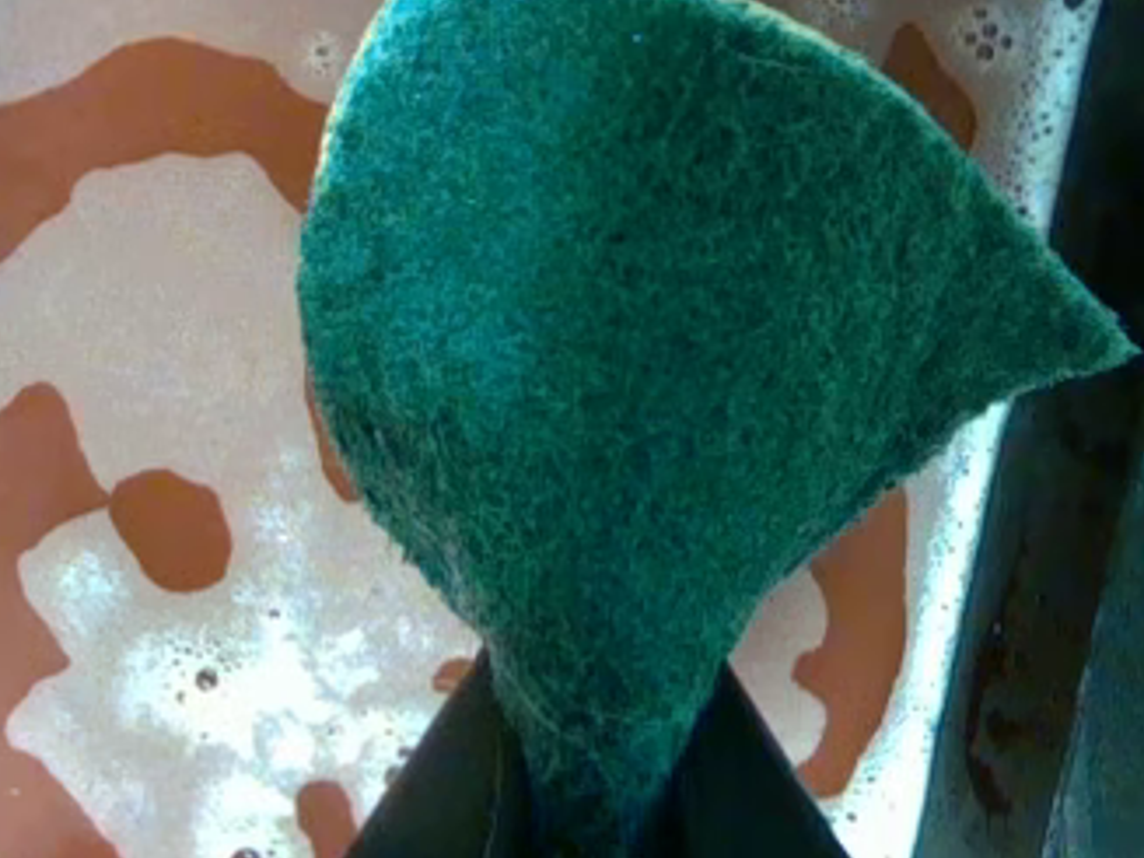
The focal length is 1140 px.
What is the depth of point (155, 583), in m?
0.162
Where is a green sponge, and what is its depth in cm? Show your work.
Pixel: (676, 281)
Opposite edges: (395, 533), (861, 63)
Apparent span = √((861 − 395)² + (533 − 63)²) = 662 px
Actual span ≈ 4.8 cm
Depth = focal length × actual span ÷ apparent span = 1140 × 4.8 ÷ 662 = 8.3 cm
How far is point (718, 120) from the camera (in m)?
0.080
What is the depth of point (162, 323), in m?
0.162
